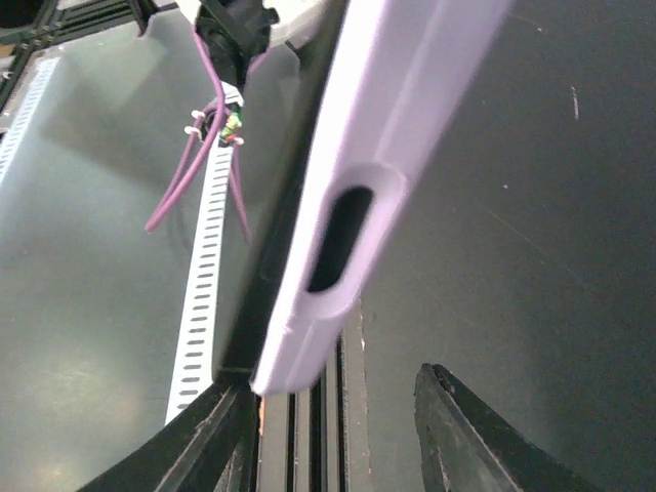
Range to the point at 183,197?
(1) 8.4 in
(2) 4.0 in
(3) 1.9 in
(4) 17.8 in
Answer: (4) 17.8 in
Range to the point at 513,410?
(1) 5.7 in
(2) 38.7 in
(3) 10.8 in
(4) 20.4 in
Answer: (3) 10.8 in
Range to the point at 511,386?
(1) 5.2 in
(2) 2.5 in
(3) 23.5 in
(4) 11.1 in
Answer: (4) 11.1 in
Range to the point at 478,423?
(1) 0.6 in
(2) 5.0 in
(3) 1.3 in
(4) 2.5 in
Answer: (4) 2.5 in
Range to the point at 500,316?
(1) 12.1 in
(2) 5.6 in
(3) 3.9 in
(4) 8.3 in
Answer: (1) 12.1 in
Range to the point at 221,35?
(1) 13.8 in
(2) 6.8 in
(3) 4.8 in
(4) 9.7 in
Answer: (1) 13.8 in
